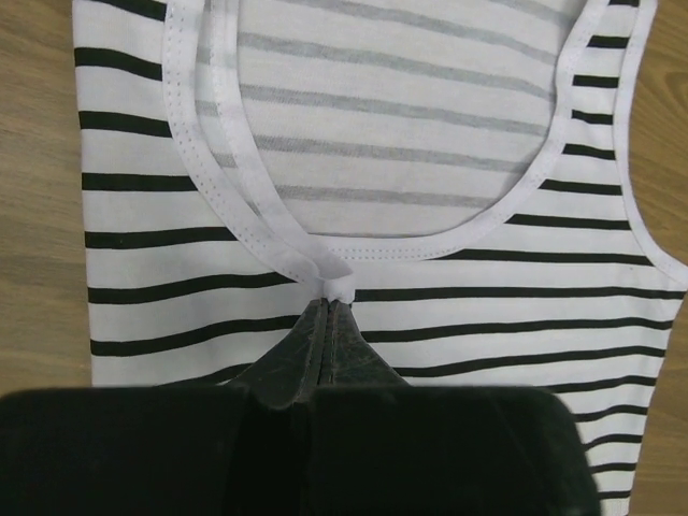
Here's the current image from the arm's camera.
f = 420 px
Need to know if point (56, 471) is further from the camera than point (378, 361).
(A) Yes
(B) No
Answer: B
Point (92, 41) and point (636, 313): which of them is farther from the lens?
(A) point (92, 41)
(B) point (636, 313)
Answer: B
Depth to point (467, 248), please.
(A) 19.9 centimetres
(B) 29.7 centimetres
Answer: A
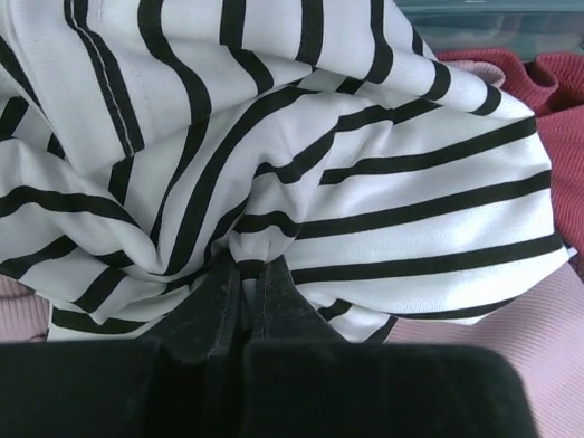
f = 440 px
Need to know if point (490, 82) is further from the camera than point (407, 258).
(A) Yes
(B) No
Answer: A
Point (93, 302) and point (472, 234): which of them is farther from the lens?
(A) point (93, 302)
(B) point (472, 234)
Answer: B
Depth to point (128, 97), please.
(A) 19.8 centimetres
(B) 6.2 centimetres
(C) 11.1 centimetres
(D) 3.4 centimetres
Answer: C
